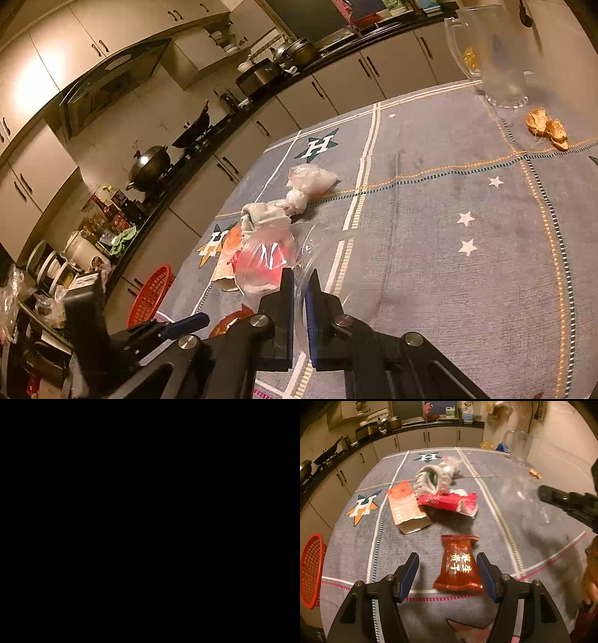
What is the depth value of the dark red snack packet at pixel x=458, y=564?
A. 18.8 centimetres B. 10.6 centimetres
B.
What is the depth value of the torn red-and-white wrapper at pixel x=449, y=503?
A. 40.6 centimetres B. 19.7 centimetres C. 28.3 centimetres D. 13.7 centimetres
D.
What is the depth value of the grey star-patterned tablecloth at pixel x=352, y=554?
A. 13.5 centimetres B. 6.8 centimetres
A.
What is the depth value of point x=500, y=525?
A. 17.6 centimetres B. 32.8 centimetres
A.
